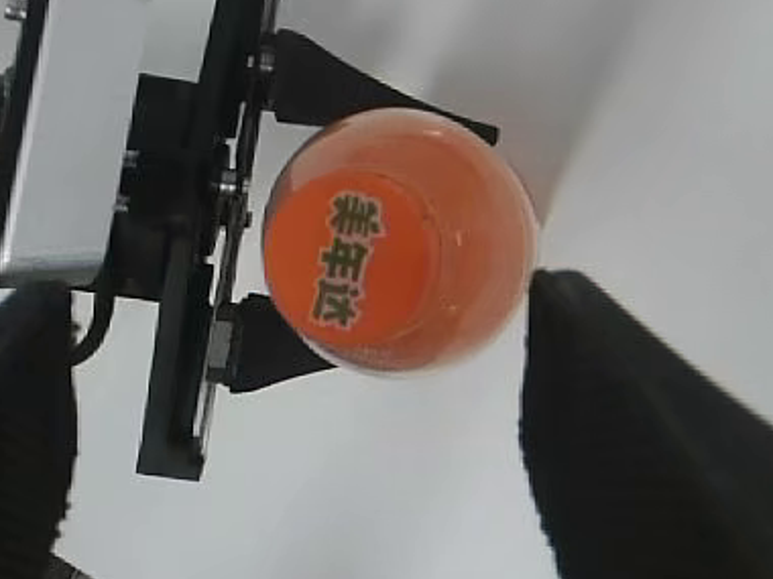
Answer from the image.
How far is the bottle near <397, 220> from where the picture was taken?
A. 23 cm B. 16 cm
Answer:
B. 16 cm
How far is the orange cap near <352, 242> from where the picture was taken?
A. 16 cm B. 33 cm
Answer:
A. 16 cm
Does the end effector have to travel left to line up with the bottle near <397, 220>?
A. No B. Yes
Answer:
A. No
